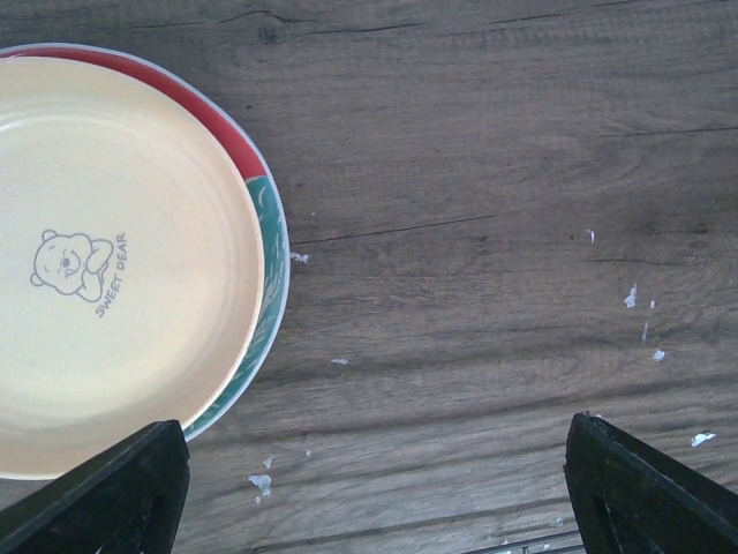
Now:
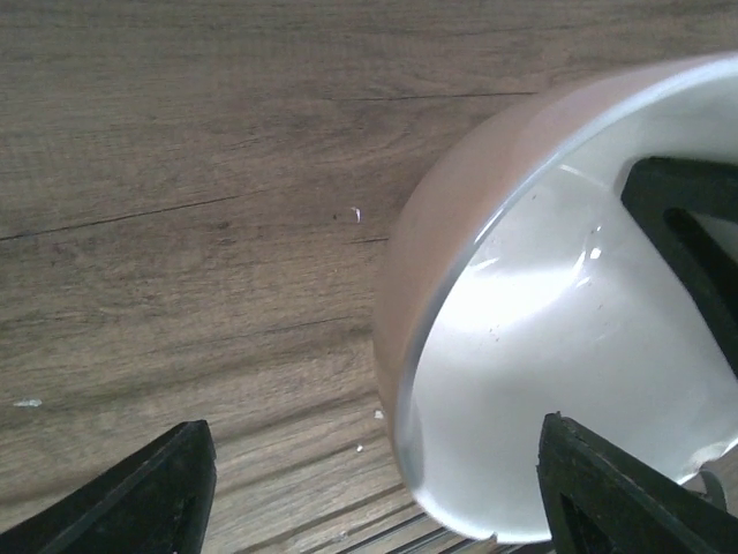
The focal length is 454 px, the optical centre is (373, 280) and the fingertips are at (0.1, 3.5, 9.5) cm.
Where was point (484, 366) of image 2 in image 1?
out of view
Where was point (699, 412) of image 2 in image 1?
out of view
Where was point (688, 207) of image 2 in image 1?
out of view
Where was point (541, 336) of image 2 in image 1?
out of view
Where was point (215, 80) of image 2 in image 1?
[484, 122]
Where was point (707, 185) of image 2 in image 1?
out of view
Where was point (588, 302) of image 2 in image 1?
out of view
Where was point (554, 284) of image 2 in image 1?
out of view
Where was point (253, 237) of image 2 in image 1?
[504, 249]
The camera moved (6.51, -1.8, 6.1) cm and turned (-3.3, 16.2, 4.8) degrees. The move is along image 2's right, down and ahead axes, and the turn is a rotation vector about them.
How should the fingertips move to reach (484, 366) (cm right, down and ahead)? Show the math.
Match in image 1: out of view, so can't triangulate
Estimated depth ≈ 13.6 cm
Right of the camera = (x − centre x) × depth ÷ focal length = (484 − 373) × 13.6 ÷ 454 = 3.3 cm
Down from the camera = (y − centre y) × depth ÷ focal length = (366 − 280) × 13.6 ÷ 454 = 2.6 cm
From the fingertips = (right, down, depth) − fingertips = (3.3, 2.6, 13.6) − (0.1, 3.5, 9.5) = (3.2, -0.9, 4.1) cm
Between the fingers? no
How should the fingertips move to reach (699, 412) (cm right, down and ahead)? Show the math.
Match in image 1: out of view, so can't triangulate
Estimated depth ≈ 12.3 cm
Right of the camera ≈ 9.0 cm
Down from the camera ≈ 3.6 cm
From the fingertips = (right, down, depth) − fingertips = (9.0, 3.6, 12.3) − (0.1, 3.5, 9.5) = (8.9, 0.1, 2.8) cm
Between the fingers? no
